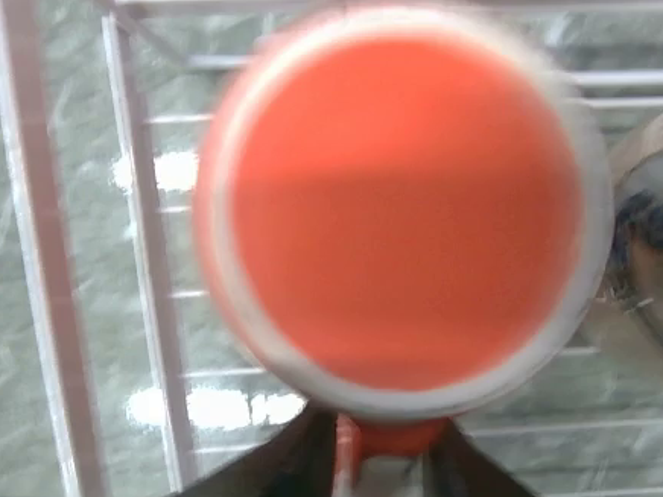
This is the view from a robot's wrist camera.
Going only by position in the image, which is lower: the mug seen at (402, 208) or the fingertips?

the fingertips

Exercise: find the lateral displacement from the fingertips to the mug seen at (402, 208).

right 0.6 cm

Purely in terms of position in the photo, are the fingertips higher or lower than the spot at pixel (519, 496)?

higher

